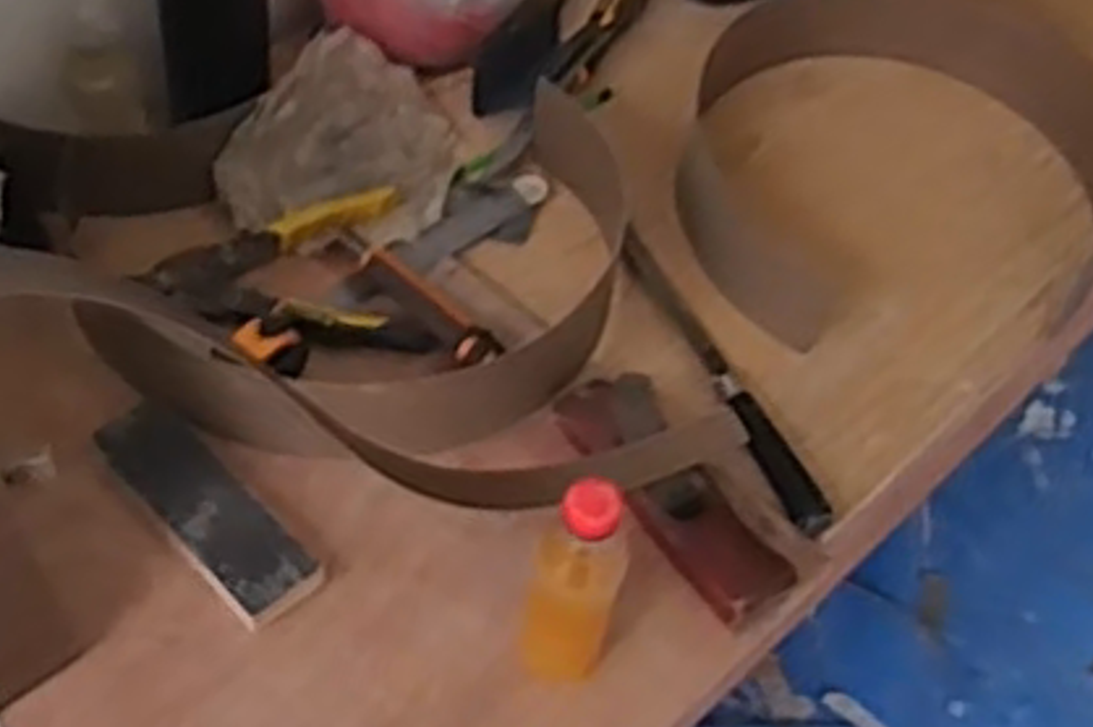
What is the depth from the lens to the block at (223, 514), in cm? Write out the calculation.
Opposite edges: (121, 415), (294, 604)
True size parallel to the image plane ≈ 16.1 cm
Size in pixels = √((294 − 121)² + (604 − 415)²) = 256 px
Focal length ≈ 1510 px
Depth = focal length × true size ÷ size in pixels = 1510 × 16.1 ÷ 256 = 95.0 cm
